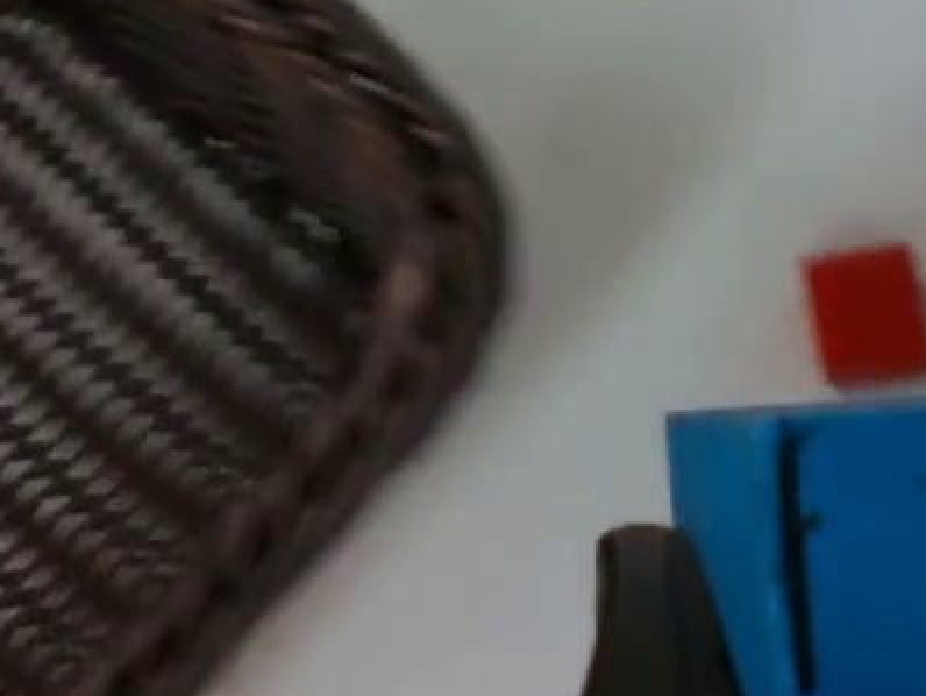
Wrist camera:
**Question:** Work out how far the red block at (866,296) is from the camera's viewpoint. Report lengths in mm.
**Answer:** 381 mm.

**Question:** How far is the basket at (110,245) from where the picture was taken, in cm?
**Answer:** 45.6 cm.

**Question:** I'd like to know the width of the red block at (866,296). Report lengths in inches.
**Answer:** 1.1 in.

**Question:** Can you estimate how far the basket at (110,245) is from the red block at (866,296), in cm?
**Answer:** 23.4 cm.

